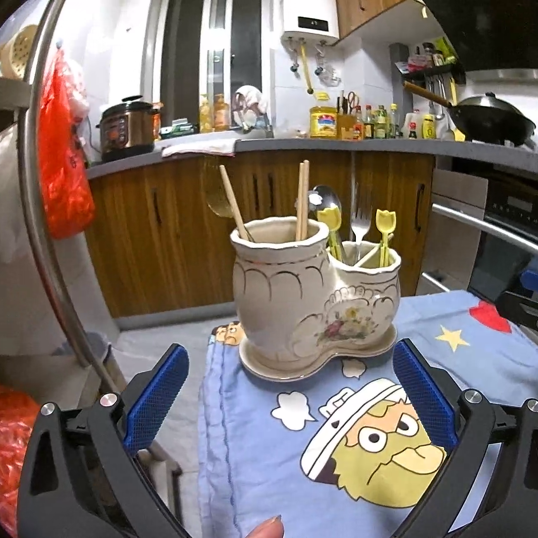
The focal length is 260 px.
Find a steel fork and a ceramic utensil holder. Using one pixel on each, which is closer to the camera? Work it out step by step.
Steel fork: pixel (360, 223), depth ~ 29.2 cm
Ceramic utensil holder: pixel (314, 298), depth ~ 20.6 cm
Comparison: 20.6 < 29.2
Closer to the camera: ceramic utensil holder
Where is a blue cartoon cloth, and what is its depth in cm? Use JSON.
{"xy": [332, 446], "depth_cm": 18.2}
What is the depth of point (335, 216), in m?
0.247
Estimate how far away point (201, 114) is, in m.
1.239
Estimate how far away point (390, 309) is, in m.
0.240
